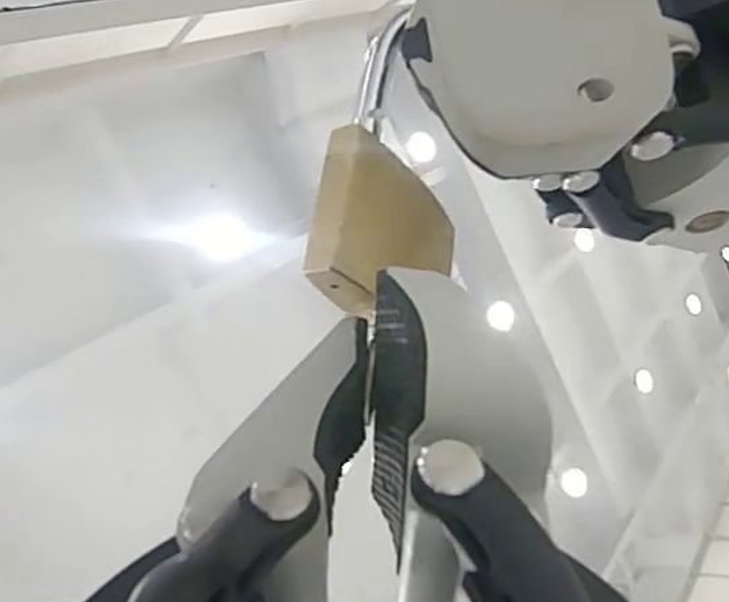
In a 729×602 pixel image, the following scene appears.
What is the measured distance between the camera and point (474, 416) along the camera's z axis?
11.1 cm

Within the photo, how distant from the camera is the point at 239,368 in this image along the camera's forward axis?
125.63 inches

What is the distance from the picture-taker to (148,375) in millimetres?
2867

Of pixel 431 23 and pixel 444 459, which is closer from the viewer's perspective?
pixel 444 459

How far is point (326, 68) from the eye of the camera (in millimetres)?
3971

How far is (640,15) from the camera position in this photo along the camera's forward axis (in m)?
0.134

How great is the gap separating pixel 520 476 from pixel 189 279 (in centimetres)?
322.8

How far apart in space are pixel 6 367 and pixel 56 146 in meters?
1.049

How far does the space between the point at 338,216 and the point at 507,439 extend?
0.289ft

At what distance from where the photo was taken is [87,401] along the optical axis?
2659 mm

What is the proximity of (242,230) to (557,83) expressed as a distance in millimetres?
3469

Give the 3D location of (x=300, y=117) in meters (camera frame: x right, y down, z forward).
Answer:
(-0.366, -1.129, 3.877)

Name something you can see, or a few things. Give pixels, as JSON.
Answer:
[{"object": "key", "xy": [375, 363]}]

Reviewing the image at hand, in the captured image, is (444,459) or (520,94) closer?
(444,459)

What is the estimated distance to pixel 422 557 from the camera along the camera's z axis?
0.102 meters

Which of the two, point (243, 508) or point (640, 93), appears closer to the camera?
point (243, 508)

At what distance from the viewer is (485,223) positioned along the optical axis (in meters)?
4.677

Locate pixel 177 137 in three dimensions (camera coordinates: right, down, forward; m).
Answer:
(-0.972, -0.885, 3.360)
